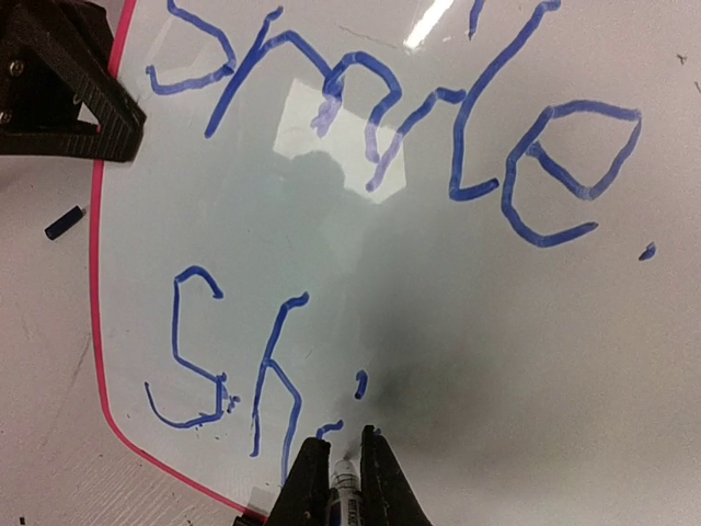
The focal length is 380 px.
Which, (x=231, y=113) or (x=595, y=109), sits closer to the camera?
(x=595, y=109)

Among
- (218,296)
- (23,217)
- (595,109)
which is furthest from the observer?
(23,217)

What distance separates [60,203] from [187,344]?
0.980 feet

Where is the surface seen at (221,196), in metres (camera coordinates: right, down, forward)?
(-0.041, -0.023, 0.123)

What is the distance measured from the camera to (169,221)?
13.2 centimetres

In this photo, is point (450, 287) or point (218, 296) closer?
point (450, 287)

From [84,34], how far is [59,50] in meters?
0.025

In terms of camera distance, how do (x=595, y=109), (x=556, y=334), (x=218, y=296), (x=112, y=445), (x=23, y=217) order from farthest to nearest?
(x=23, y=217), (x=112, y=445), (x=218, y=296), (x=556, y=334), (x=595, y=109)

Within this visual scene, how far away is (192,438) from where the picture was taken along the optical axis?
0.556 feet

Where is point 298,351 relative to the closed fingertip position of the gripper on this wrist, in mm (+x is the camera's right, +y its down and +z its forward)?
(-18, -19, 41)

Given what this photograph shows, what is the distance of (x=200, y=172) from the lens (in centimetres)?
12.2

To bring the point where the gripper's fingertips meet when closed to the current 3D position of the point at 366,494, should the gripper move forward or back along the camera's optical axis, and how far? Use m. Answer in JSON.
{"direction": "back", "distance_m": 0.021}

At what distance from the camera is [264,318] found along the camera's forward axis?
0.440 feet

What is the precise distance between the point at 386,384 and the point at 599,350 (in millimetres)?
78

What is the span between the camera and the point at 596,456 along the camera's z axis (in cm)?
11.9

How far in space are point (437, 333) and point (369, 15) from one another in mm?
101

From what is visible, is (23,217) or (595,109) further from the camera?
(23,217)

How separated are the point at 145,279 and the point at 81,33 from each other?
112 mm

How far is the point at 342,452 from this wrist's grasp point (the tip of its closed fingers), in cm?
6.0

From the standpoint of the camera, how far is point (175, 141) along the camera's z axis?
4.76 inches

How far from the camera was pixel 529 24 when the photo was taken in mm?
84

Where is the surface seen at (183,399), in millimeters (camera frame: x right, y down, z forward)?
(-76, 64, 161)

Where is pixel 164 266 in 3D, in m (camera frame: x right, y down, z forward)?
(-0.071, 0.001, 0.139)

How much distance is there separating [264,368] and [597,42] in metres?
0.161

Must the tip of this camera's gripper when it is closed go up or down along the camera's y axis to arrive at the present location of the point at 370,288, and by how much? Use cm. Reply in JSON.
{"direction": "up", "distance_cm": 4.3}

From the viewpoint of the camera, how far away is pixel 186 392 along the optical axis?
15.9 centimetres

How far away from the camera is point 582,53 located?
0.082 m
